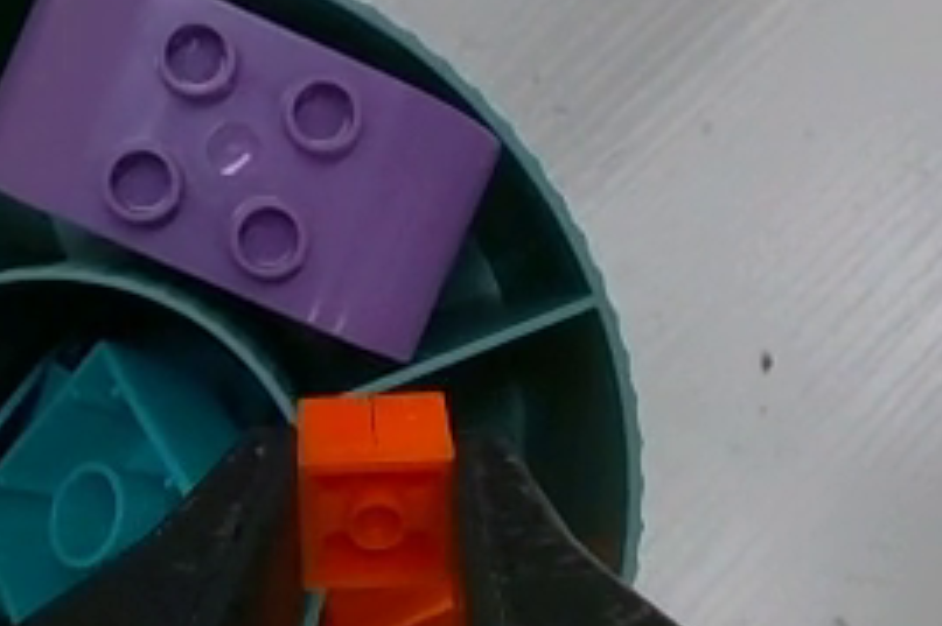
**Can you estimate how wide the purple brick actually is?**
1.2 in

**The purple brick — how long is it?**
2.3 in

